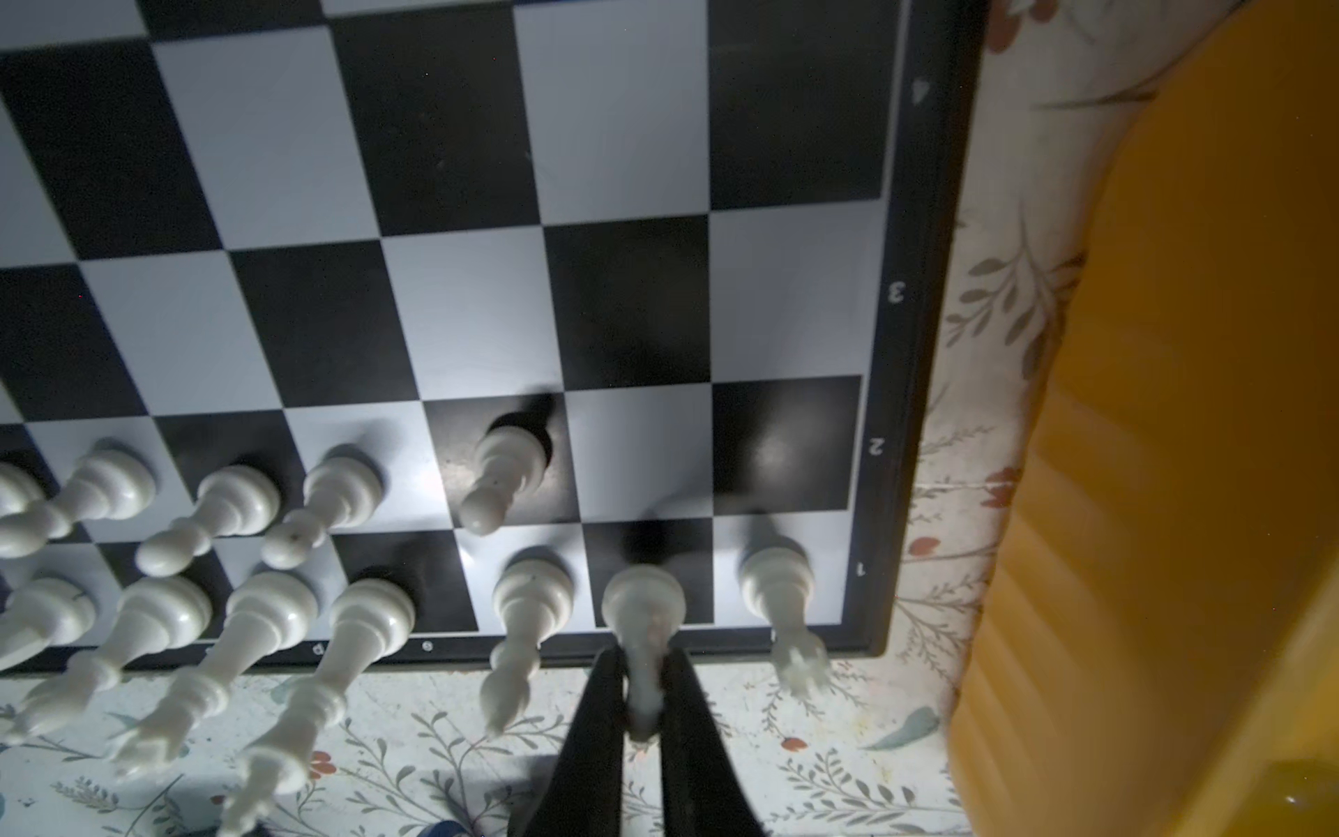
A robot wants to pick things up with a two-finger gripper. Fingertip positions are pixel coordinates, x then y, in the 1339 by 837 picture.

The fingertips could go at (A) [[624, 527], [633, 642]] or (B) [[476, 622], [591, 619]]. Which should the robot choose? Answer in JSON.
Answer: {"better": "B", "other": "misses"}

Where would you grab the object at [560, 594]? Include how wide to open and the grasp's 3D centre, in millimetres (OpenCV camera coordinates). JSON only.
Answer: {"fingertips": [[447, 626], [616, 589]], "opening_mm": 44, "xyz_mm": [-28, 45, 113]}

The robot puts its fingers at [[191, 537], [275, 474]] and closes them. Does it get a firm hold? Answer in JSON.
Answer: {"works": true}

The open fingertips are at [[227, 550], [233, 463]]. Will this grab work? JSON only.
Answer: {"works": true}

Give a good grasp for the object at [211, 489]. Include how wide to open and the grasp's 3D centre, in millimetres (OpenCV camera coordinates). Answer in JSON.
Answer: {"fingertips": [[218, 545], [250, 470]], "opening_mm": 24, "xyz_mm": [-95, 22, 107]}

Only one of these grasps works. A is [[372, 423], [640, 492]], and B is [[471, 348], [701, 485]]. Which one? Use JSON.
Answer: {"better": "A", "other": "misses"}

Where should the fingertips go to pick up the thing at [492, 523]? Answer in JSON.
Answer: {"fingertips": [[400, 465], [611, 461]]}

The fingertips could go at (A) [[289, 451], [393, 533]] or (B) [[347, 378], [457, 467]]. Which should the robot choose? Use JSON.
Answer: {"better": "A", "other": "misses"}

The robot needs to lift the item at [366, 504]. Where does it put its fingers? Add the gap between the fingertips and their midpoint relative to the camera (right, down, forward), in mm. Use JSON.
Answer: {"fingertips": [[251, 434], [421, 552]], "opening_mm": 42, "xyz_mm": [-69, 19, 105]}

